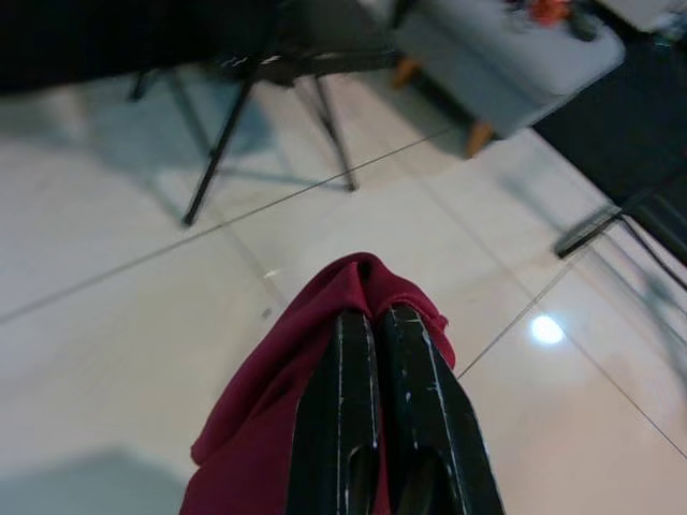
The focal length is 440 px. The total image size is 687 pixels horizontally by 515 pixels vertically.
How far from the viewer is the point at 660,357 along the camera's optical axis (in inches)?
40.26

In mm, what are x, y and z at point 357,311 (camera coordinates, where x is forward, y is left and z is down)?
(94, -3, 12)

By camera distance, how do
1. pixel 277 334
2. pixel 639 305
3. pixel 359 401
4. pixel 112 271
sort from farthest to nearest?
pixel 639 305 > pixel 112 271 > pixel 277 334 > pixel 359 401

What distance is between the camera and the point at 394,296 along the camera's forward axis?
10.2 cm

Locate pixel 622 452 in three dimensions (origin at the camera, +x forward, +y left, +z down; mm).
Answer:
(862, -551, 394)

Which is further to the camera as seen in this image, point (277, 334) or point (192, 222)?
point (192, 222)

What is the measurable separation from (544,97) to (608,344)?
58.3 cm

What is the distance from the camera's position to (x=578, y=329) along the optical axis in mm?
993

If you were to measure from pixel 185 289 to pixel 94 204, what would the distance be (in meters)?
0.238

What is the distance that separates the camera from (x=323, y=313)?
0.107 m

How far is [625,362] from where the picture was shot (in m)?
0.982

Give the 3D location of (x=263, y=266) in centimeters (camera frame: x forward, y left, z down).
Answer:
(84.3, 16.0, 2.2)

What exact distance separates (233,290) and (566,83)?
83.4 cm

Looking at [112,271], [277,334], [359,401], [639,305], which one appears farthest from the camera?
[639,305]

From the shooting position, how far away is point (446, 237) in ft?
3.359

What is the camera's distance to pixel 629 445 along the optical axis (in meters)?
0.874

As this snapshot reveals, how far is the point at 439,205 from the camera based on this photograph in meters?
1.075

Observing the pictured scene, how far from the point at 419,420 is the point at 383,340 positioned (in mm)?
22

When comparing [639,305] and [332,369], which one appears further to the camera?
[639,305]

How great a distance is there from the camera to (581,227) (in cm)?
119.8

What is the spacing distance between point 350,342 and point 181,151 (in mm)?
932

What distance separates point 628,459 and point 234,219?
92.1 cm

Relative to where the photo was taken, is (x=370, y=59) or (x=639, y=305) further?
(x=639, y=305)
